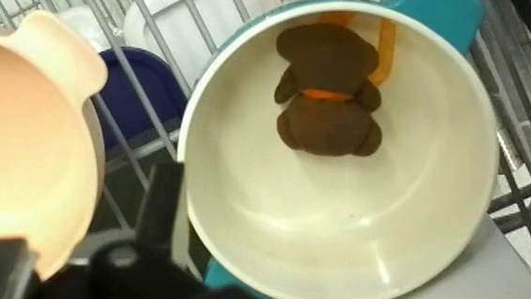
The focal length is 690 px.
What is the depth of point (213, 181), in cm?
28.8
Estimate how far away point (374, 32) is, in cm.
27.9
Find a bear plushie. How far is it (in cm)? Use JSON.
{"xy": [328, 126], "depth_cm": 29.5}
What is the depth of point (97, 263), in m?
0.11
